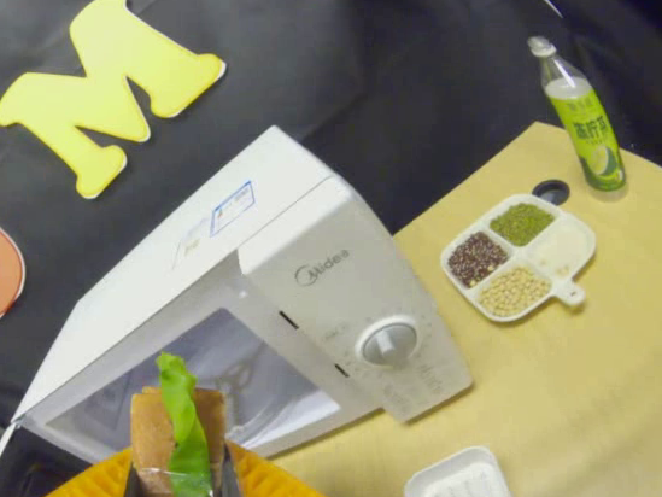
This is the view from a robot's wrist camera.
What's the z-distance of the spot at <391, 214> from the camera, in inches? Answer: 27.5 inches
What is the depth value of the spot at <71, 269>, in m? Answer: 0.611 meters
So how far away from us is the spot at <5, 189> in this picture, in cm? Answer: 52.5 centimeters
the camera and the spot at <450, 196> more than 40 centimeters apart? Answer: yes
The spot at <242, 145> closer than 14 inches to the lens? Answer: no
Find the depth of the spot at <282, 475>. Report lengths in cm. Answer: 10.9 centimeters
